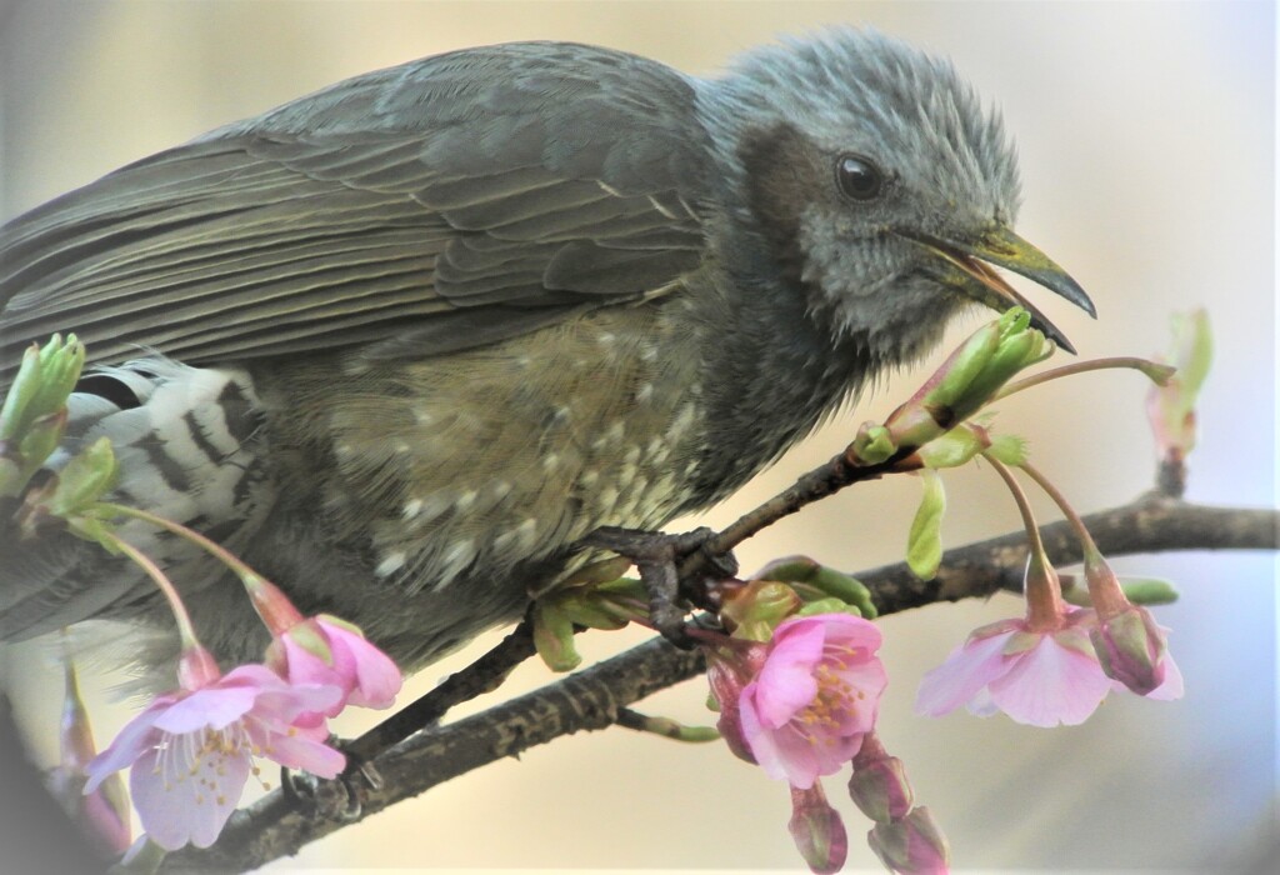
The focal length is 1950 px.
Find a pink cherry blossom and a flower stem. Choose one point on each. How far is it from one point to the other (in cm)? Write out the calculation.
Pink cherry blossom: pixel (213, 749), depth ≈ 26.2 cm
Flower stem: pixel (1085, 368), depth ≈ 26.7 cm
Gap across the image ≈ 12.9 cm
Depth gap = 26.7 - 26.2 = 0.5 cm
Total distance = √(gap across the image² + depth gap²) = √(12.9² + 0.5²) = 12.9 cm
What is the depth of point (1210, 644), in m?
0.371
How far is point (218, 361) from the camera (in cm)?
30.3
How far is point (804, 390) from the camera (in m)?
0.332
